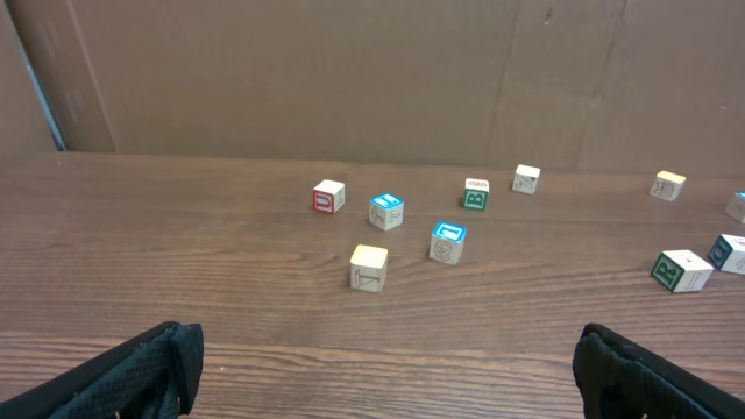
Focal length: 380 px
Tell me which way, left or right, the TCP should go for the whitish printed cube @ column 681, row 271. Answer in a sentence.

To center on the whitish printed cube @ column 681, row 271, the arm must translate right.

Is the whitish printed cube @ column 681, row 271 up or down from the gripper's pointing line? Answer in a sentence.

In the gripper's own frame, the vertical direction toward the whitish printed cube @ column 681, row 271 is down.

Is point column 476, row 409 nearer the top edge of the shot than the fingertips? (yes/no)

No.

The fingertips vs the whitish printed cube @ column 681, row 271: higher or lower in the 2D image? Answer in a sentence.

In the 2D image, the fingertips appear lower than the whitish printed cube @ column 681, row 271.

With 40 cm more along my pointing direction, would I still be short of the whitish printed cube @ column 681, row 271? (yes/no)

no

